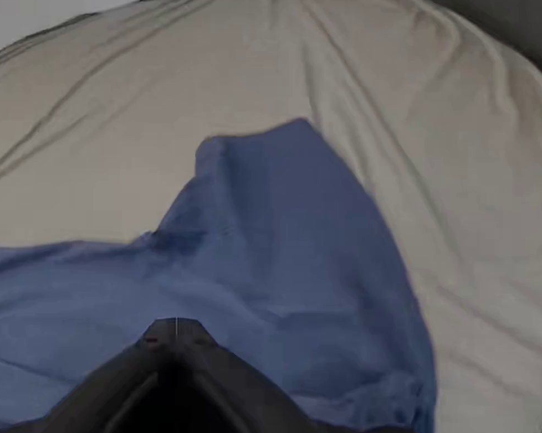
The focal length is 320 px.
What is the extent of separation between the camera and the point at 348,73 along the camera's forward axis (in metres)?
0.44

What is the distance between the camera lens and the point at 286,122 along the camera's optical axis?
36.9cm

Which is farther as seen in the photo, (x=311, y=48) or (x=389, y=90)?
(x=311, y=48)

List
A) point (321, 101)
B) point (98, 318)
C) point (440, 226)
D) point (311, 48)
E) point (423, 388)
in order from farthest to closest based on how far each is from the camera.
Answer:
point (311, 48)
point (321, 101)
point (440, 226)
point (98, 318)
point (423, 388)

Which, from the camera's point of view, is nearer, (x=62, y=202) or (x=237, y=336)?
(x=237, y=336)

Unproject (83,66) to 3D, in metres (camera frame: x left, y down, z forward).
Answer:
(0.396, -0.336, 0.553)

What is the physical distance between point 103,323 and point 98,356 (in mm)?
29

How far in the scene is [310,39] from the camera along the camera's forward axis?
52.8 centimetres

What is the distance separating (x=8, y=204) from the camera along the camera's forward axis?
0.30 metres

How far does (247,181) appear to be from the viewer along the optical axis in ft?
1.02

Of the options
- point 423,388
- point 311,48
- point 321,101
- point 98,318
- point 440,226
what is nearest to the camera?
point 423,388

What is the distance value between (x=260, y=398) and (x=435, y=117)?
0.40m

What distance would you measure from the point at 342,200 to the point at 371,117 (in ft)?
0.47

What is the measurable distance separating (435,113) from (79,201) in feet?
1.49

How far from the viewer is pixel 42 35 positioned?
34.01 inches

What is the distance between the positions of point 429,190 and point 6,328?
16.69 inches

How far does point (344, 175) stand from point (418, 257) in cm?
10.7

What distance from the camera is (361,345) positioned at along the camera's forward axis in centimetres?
21.1

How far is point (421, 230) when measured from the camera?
0.886ft

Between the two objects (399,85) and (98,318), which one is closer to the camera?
(98,318)

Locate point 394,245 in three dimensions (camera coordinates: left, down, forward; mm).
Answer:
(-106, 25, 261)

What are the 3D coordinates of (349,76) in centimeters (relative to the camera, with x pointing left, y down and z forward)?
(-12.6, -19.9, 43.4)

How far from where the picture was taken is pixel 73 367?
0.634ft
